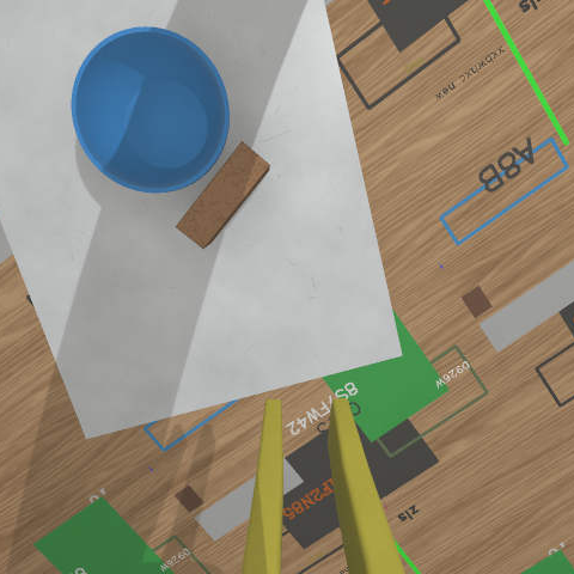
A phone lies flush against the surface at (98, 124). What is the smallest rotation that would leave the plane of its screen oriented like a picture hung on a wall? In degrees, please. 22
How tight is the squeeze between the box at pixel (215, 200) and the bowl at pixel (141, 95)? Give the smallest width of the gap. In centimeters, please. 0.5
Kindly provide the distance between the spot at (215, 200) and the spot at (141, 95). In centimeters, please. 9.5
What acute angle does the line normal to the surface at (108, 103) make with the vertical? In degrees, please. 61
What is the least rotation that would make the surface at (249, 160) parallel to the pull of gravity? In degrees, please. 90
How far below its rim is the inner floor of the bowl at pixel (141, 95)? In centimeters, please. 4.0
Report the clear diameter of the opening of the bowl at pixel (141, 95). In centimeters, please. 8.8
